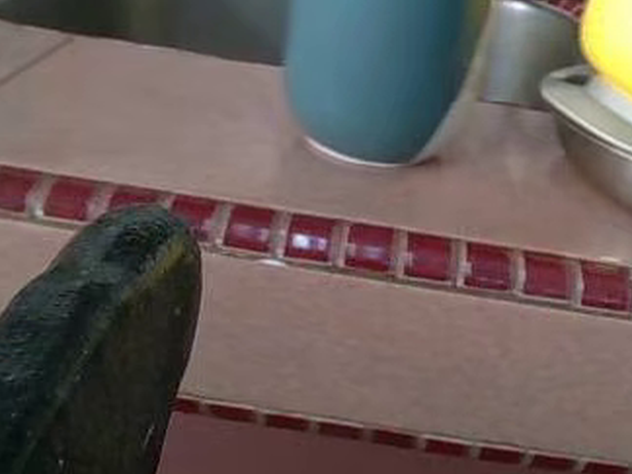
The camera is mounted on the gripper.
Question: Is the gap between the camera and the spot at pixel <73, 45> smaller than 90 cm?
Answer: yes

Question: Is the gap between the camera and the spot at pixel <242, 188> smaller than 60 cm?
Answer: yes

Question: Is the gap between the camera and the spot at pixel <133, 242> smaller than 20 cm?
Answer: yes

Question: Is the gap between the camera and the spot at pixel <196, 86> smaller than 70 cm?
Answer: yes

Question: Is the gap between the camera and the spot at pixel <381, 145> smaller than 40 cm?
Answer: yes

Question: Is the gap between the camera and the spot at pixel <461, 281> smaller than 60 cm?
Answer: yes

